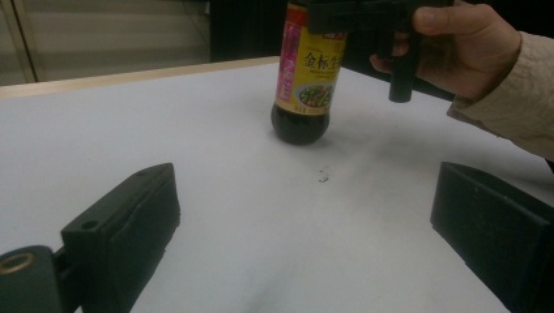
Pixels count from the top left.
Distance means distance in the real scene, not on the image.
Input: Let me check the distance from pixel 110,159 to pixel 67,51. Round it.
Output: 141 cm
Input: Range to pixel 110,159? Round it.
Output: 24 cm
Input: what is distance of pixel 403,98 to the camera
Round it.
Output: 31 cm
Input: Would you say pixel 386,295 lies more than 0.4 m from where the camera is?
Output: No
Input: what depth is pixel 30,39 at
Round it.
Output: 114 cm
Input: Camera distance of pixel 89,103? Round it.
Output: 32 cm
